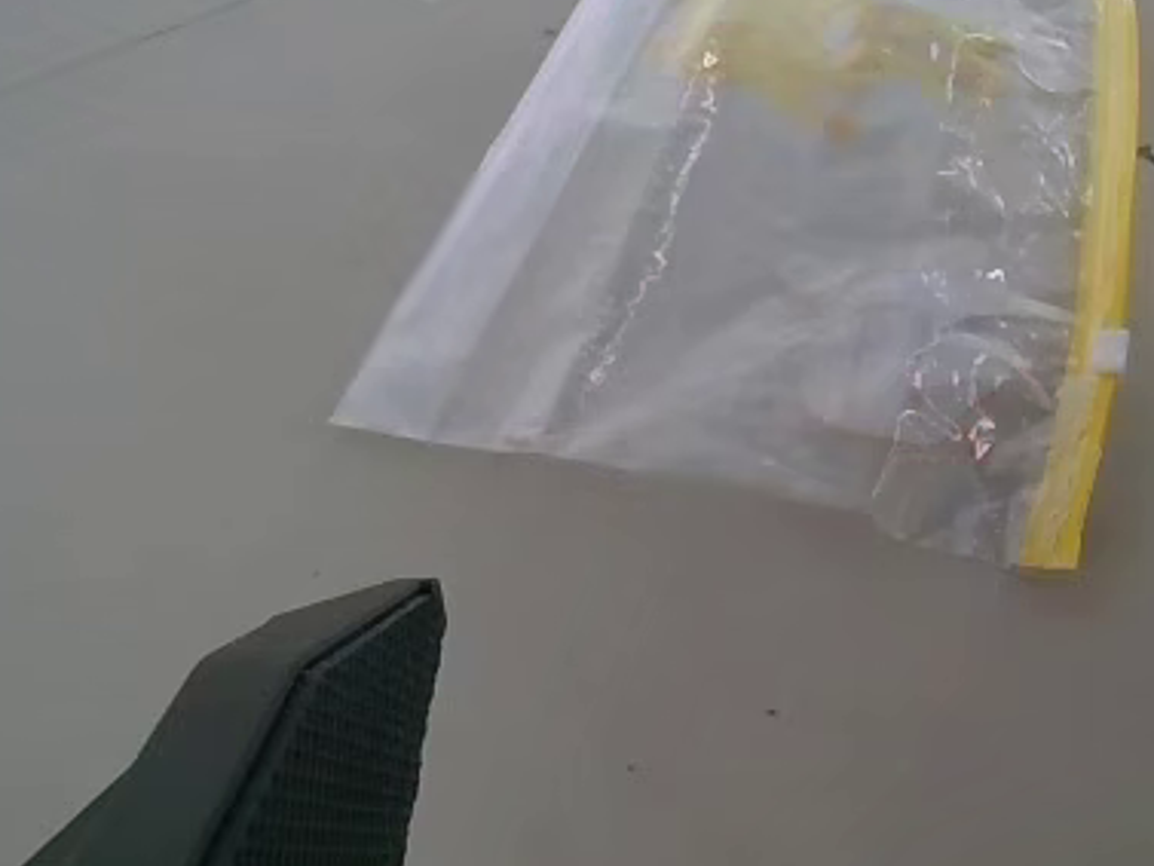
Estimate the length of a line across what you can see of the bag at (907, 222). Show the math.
Physical span: about 14.3 cm
Edge pixels: (499, 136), (1131, 269)
Span in the image = sqrt((1131 - 499)^2 + (269 - 136)^2) = 646 px
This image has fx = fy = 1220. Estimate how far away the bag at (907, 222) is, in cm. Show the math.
Distance = focal length * physical span / span in the image = 1220 * 14.3 / 646 = 27.0 cm
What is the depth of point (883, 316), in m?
0.24
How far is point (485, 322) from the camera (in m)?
0.24
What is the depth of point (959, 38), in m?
0.31
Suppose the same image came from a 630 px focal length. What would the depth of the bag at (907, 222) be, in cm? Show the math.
Distance = focal length * physical span / span in the image = 630 * 14.3 / 646 = 13.9 cm
